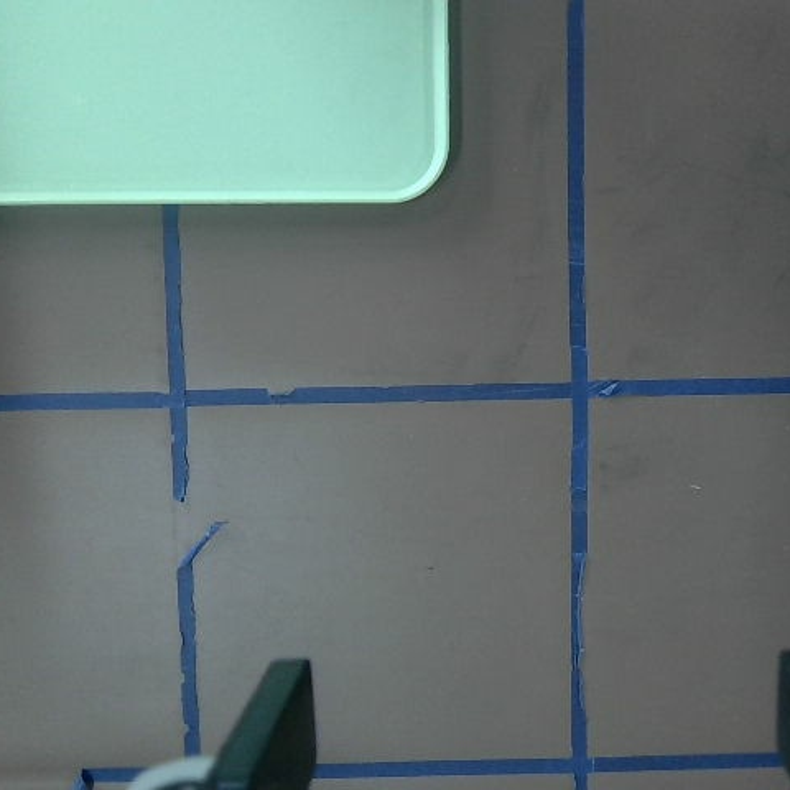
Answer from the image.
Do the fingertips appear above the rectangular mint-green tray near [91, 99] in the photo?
no
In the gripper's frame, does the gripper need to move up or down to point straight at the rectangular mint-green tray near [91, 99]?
up
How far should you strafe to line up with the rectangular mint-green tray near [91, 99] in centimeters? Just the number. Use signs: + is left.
+24.3
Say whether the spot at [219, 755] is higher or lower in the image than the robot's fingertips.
lower
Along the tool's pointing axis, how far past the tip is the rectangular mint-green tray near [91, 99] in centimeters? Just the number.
30.3
